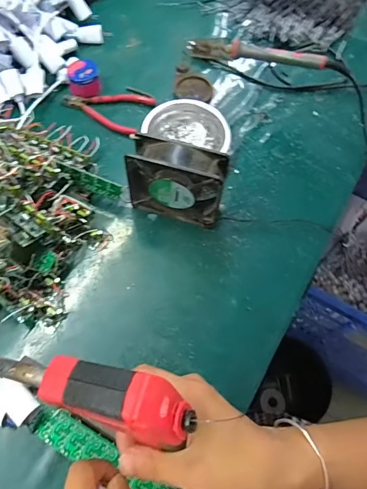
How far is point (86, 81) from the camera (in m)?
0.619
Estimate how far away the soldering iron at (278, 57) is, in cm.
56.2
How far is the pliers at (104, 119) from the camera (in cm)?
63.9
